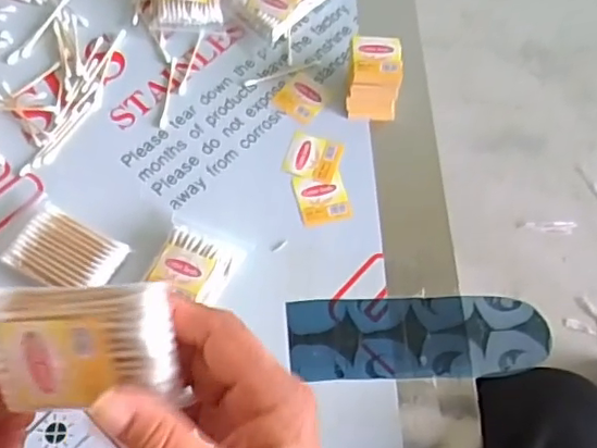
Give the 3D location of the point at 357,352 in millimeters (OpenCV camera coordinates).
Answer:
(43, 94, 464)

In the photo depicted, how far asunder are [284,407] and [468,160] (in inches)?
35.65

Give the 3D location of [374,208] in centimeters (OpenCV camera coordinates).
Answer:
(6.1, -1.3, 50.6)

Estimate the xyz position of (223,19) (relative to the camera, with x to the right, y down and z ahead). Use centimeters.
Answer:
(-6.8, -18.5, 56.8)

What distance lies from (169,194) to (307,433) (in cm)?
30.1

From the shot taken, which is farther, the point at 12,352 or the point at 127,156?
the point at 127,156

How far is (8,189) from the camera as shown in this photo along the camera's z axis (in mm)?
493

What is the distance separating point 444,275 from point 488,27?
78.6 centimetres

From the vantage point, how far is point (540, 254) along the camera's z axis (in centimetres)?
100.3

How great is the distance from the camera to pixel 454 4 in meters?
1.16

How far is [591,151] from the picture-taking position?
3.650 ft

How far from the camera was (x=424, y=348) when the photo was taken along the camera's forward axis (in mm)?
465

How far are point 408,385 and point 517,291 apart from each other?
1.861 feet

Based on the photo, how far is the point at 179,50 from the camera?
557 millimetres

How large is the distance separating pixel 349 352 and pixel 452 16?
87.9 centimetres

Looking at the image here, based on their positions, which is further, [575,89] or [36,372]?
[575,89]

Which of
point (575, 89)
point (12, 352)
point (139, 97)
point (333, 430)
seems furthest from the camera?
point (575, 89)

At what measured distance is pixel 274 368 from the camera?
0.24m

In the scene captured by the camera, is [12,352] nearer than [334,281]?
Yes

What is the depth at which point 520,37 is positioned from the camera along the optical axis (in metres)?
1.15

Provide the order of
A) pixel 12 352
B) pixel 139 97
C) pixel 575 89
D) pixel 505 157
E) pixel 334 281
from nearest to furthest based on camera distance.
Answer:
pixel 12 352
pixel 334 281
pixel 139 97
pixel 505 157
pixel 575 89

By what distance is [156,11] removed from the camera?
56.7 cm

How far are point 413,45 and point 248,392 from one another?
1.397 feet
